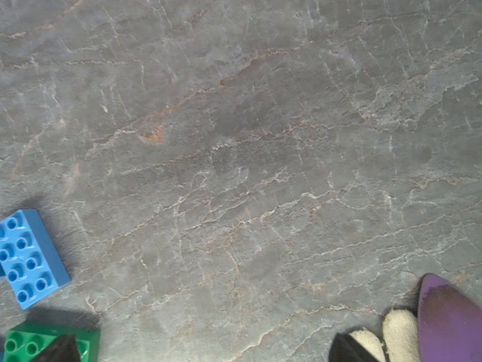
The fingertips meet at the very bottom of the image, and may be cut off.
[request] How far should the end effector advance along its axis to be level with the green brick at pixel (23, 349)? Use a full sentence.
[reply] The gripper's remaining advance to be level with the green brick at pixel (23, 349) is 0.074 metres.
[request] Camera view: the green brick at pixel (23, 349) left or right of the gripper? Use a full sentence.
[reply] With the gripper as reference, the green brick at pixel (23, 349) sits to the left.
